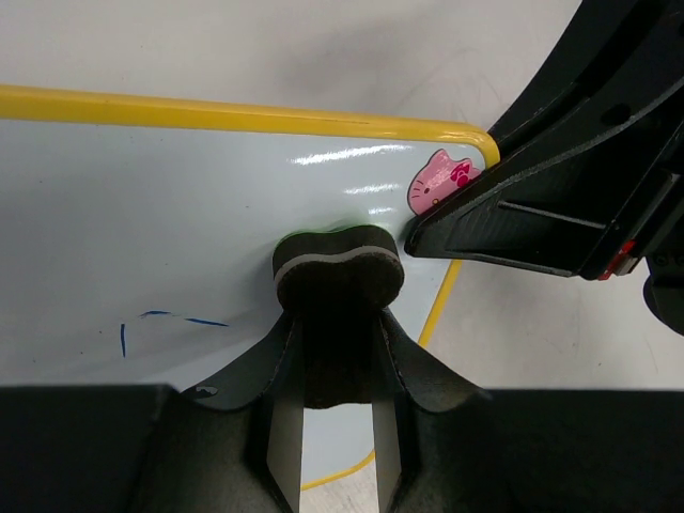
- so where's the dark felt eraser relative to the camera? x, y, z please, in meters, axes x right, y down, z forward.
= (-0.002, 0.001, 0.119)
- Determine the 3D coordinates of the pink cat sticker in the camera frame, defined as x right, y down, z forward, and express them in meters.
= (0.031, -0.027, 0.138)
